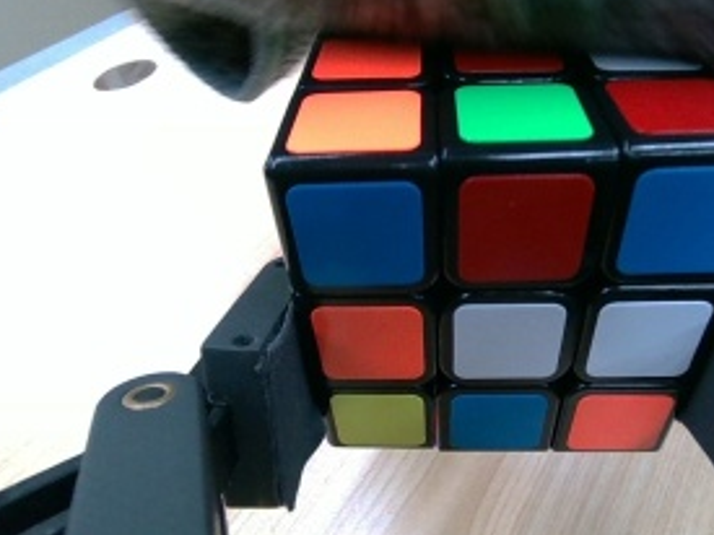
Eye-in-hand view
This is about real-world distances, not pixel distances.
The estimated distance from the spot at pixel (331, 154) to the spot at pixel (258, 177) is 26 centimeters.
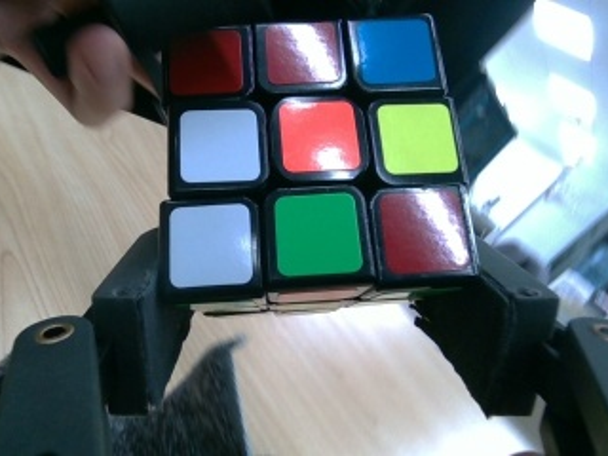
The estimated distance from the spot at pixel (399, 249) to the spot at pixel (21, 249) is 22 centimeters.
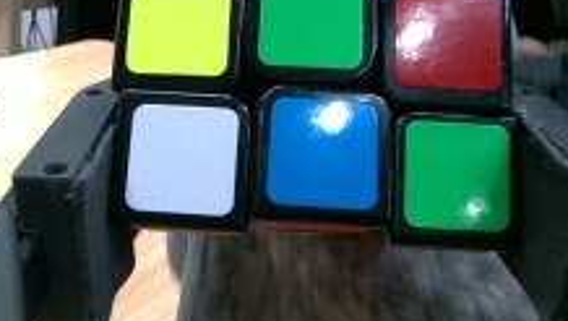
The estimated distance from the spot at pixel (87, 11) to the spot at pixel (439, 97) is 159 centimeters.
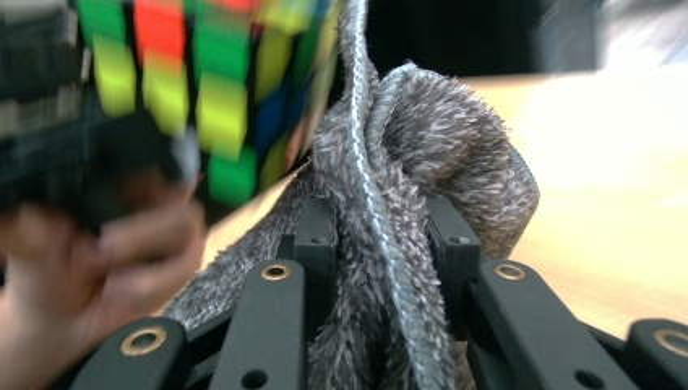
The estimated distance from the spot at pixel (232, 173) to the spot at pixel (323, 368) is 7 centimeters.
